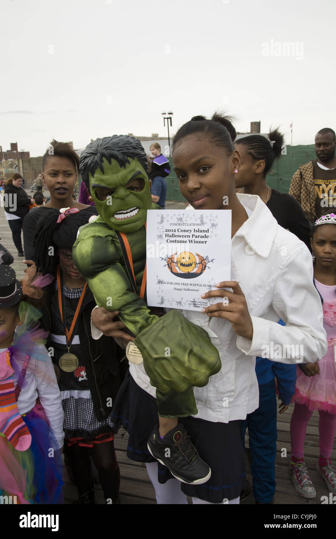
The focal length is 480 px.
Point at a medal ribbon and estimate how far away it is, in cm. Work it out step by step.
Pixel: (61, 311)
Opposite edges: (58, 266), (69, 349)
Size in the image = √((69 − 58)² + (349 − 266)²) = 84 px
True size ≈ 31.3 cm
Distance = focal length × true size / size in the image = 480 × 31.3 / 84 = 178.9 cm
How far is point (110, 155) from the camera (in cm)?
129.9
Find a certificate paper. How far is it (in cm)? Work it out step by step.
Pixel: (186, 256)
Opposite edges: (171, 308), (200, 209)
Size in the image = √((200 − 171)² + (308 − 209)²) = 103 px
True size ≈ 26.1 cm
Distance = focal length × true size / size in the image = 480 × 26.1 / 103 = 121.6 cm
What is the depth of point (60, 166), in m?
2.37
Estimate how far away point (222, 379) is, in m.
1.25
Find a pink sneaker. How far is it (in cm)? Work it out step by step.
Pixel: (301, 480)
Opposite edges: (293, 464), (310, 497)
Size in the image = √((310 − 293)² + (497 − 464)²) = 37 px
True size ≈ 16.3 cm
Distance = focal length × true size / size in the image = 480 × 16.3 / 37 = 211.5 cm
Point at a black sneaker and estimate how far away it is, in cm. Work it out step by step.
Pixel: (179, 455)
Opposite edges: (153, 430), (205, 482)
Size in the image = √((205 − 153)² + (482 − 430)²) = 74 px
True size ≈ 19.8 cm
Distance = focal length × true size / size in the image = 480 × 19.8 / 74 = 128.4 cm
